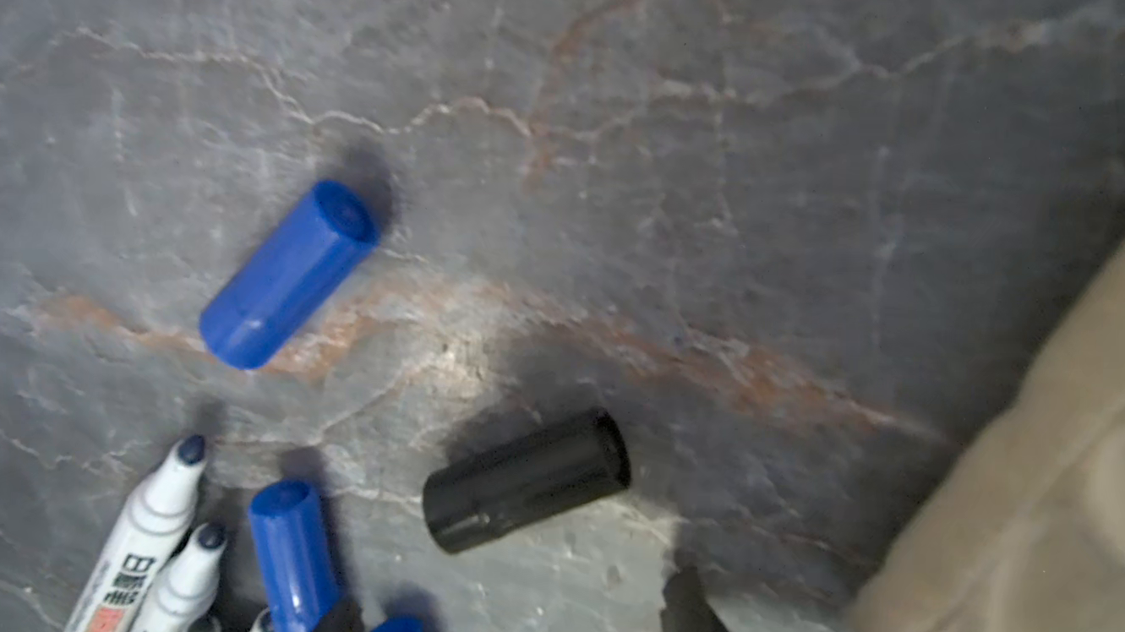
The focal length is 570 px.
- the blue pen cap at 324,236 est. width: 13 mm
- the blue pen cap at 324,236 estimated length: 36 mm
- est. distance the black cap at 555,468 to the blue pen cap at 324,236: 49 mm
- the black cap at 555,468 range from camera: 89 mm
